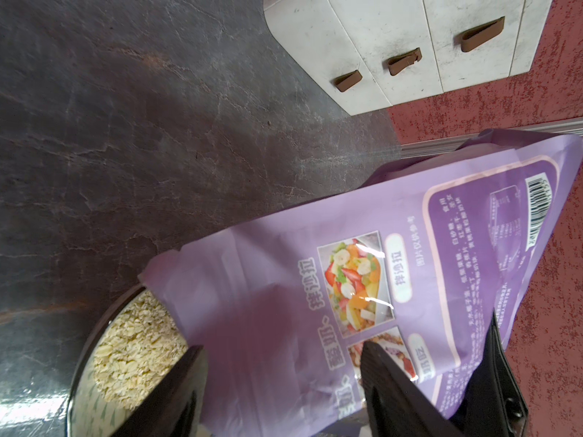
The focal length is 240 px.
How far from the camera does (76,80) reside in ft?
0.48

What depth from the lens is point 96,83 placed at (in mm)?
155

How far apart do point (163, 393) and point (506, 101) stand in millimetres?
853

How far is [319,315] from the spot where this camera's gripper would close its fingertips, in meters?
0.02

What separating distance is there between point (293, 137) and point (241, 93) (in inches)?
3.83

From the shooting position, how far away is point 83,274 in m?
0.15

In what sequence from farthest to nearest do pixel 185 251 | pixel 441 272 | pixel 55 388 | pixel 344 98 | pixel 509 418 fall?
pixel 344 98, pixel 509 418, pixel 55 388, pixel 441 272, pixel 185 251

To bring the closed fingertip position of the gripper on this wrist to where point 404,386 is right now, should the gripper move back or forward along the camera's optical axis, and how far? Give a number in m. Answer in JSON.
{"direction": "back", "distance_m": 0.024}

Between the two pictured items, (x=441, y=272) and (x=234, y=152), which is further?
(x=234, y=152)

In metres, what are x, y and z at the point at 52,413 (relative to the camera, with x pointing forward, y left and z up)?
(0.140, 0.140, -0.107)

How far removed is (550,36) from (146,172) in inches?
28.31

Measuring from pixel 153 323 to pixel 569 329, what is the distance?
0.81 m

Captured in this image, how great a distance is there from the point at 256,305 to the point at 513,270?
15.1 centimetres

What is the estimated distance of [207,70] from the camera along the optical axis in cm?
22.1

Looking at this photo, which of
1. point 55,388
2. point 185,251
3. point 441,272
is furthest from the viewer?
point 55,388

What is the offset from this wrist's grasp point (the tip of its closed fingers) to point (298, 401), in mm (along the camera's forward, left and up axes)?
(3, -6, -18)

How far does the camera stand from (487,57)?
311 mm

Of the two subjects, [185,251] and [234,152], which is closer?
[185,251]

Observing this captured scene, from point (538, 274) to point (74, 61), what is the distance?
34.56 inches

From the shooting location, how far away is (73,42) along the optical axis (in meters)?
0.14

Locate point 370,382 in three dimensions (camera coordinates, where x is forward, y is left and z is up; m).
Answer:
(0.087, -0.028, -0.054)

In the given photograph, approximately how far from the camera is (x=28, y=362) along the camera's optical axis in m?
0.13

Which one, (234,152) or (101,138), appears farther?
(234,152)

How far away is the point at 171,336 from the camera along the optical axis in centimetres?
14.7

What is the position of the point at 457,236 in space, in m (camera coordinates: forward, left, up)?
(0.120, -0.079, -0.008)

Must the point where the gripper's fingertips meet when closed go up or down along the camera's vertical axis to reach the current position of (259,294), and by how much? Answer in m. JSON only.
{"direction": "up", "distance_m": 0.021}

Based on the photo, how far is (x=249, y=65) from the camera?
26.4 centimetres
